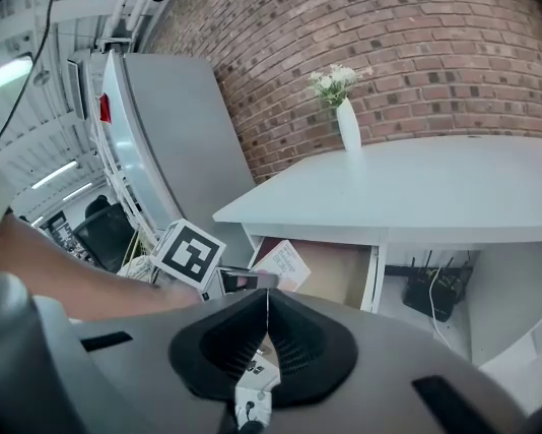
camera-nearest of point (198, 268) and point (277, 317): Point (277, 317).
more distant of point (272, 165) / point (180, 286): Point (272, 165).
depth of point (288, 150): 77.3cm.
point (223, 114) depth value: 73.6cm.
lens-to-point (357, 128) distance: 48.1cm.
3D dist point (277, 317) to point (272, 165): 86.6cm.
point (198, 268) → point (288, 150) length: 75.1cm.
